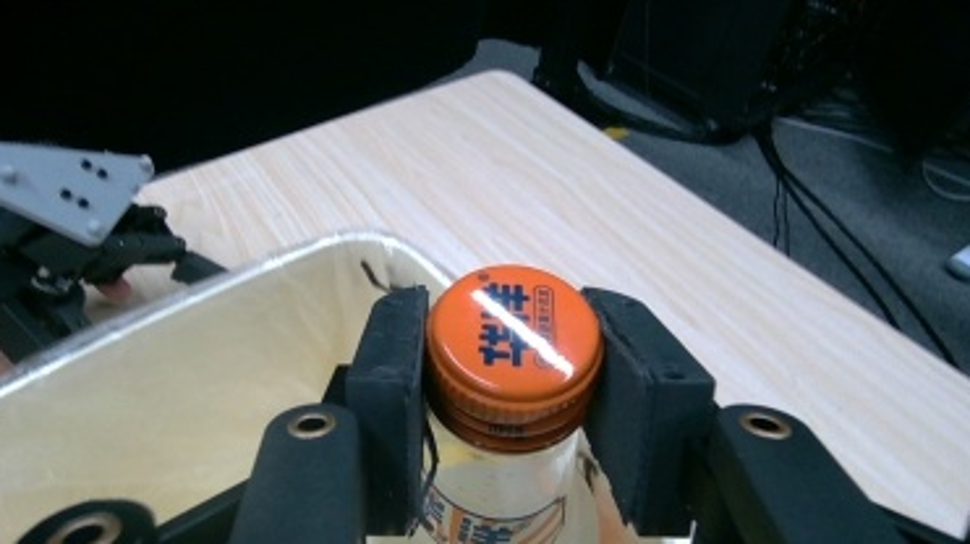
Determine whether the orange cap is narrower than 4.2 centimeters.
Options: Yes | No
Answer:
Yes
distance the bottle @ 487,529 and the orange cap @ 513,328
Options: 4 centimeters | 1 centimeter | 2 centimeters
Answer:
4 centimeters
